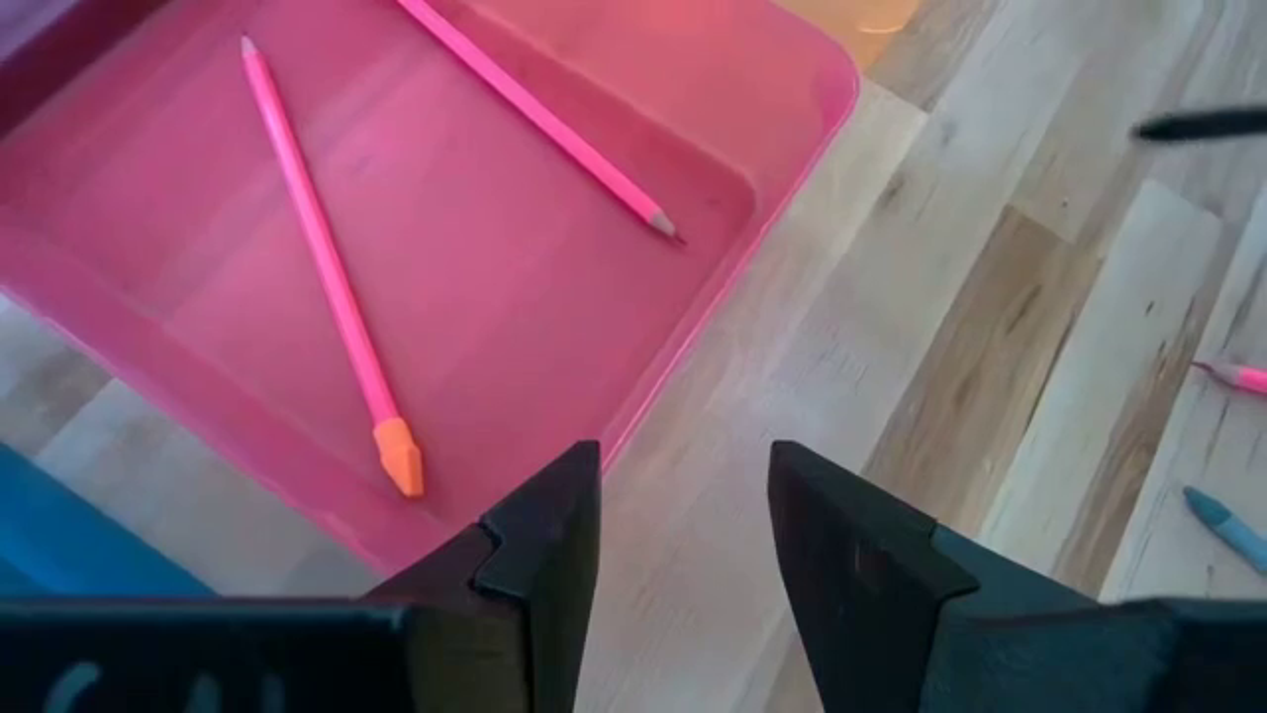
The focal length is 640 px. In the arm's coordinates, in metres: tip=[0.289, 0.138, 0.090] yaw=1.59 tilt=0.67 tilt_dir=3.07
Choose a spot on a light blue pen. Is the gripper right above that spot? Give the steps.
Light blue pen: at (1208, 508)
Going straight down, the gripper lands at: (649, 522)
Offset right in the image ≈ 0.196 m
Offset up in the image ≈ 0.005 m
Image right, in the arm's axes = (cos(yaw), sin(yaw)) = (cos(1.59), sin(1.59)) = (-0.019, 1.000)
Image up, in the arm's axes = (-sin(yaw), cos(yaw)) = (-1.000, -0.019)
Move = offset right × image right + offset up × image up = 0.196 × (-0.019, 1.000) + 0.005 × (-1.000, -0.019) = (-0.009, 0.196) m
Goal = tip + move = (0.289, 0.138) + (-0.009, 0.196) = (0.280, 0.334) m
Length of the move = √((-0.009)² + 0.196²) = 0.196 m
Lined up (within 0.02 m)? 0.196 ≥ 0.02, so no
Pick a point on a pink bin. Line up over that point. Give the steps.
Pink bin: at (539, 307)
Going straight down, the gripper lands at: (649, 522)
Offset right in the image ≈ -0.039 m
Offset up in the image ≈ 0.073 m
Image right, in the arm's axes = (cos(yaw), sin(yaw)) = (cos(1.59), sin(1.59)) = (-0.019, 1.000)
Image up, in the arm's axes = (-sin(yaw), cos(yaw)) = (-1.000, -0.019)
Move = offset right × image right + offset up × image up = -0.039 × (-0.019, 1.000) + 0.073 × (-1.000, -0.019) = (-0.072, -0.040) m
Goal = tip + move = (0.289, 0.138) + (-0.072, -0.040) = (0.217, 0.098) m
Length of the move = √((-0.072)² + (-0.040)²) = 0.082 m
Lined up already (within 0.02 m)? 0.082 ≥ 0.02, so no
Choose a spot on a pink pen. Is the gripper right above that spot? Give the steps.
Pink pen: at (398, 448)
Going straight down, the gripper lands at: (649, 522)
Offset right in the image ≈ -0.080 m
Offset up in the image ≈ 0.022 m
Image right, in the arm's axes = (cos(yaw), sin(yaw)) = (cos(1.59), sin(1.59)) = (-0.019, 1.000)
Image up, in the arm's axes = (-sin(yaw), cos(yaw)) = (-1.000, -0.019)
Move = offset right × image right + offset up × image up = -0.080 × (-0.019, 1.000) + 0.022 × (-1.000, -0.019) = (-0.020, -0.080) m
Goal = tip + move = (0.289, 0.138) + (-0.020, -0.080) = (0.269, 0.058) m
Length of the move = √((-0.020)² + (-0.080)²) = 0.082 m
Lined up (within 0.02 m)? 0.082 ≥ 0.02, so no
